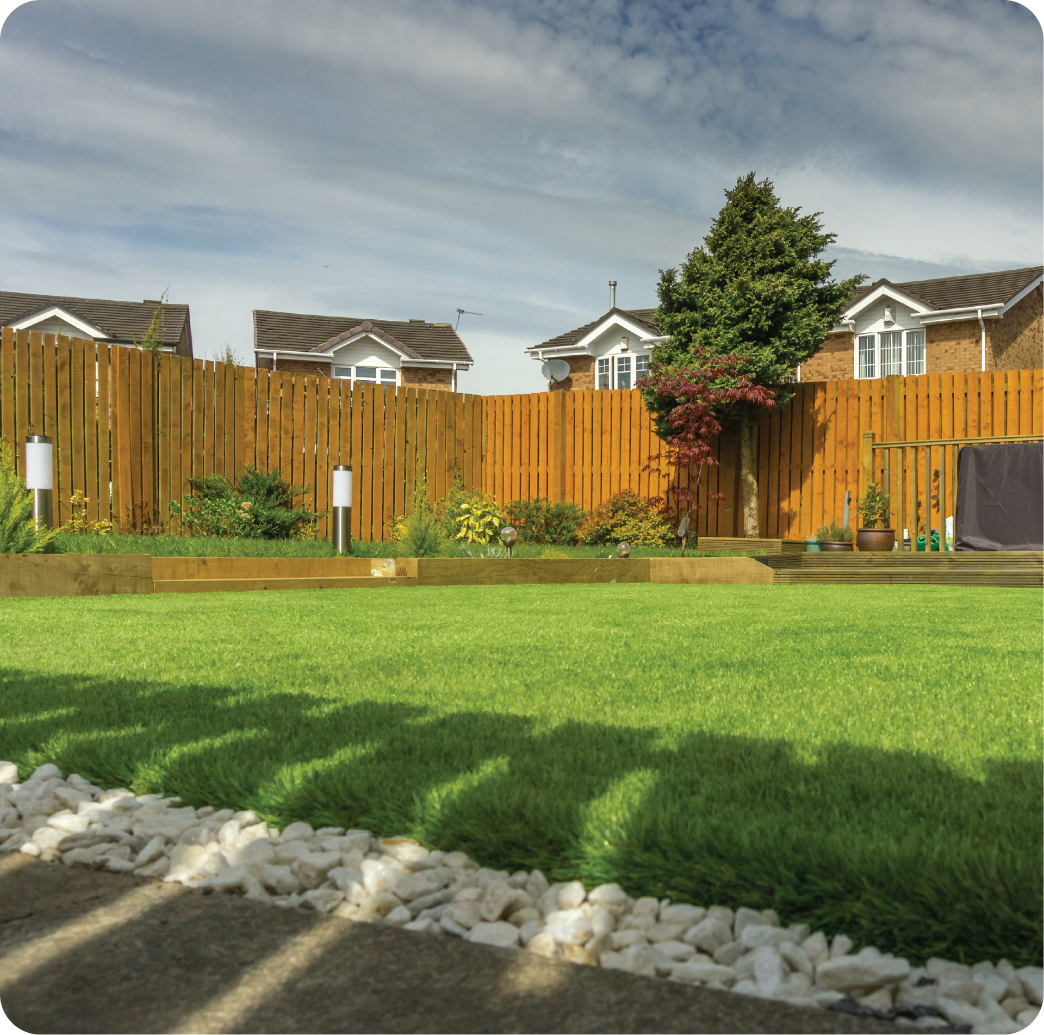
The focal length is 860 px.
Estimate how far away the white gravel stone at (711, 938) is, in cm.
135.3
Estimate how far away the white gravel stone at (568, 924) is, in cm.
138.5
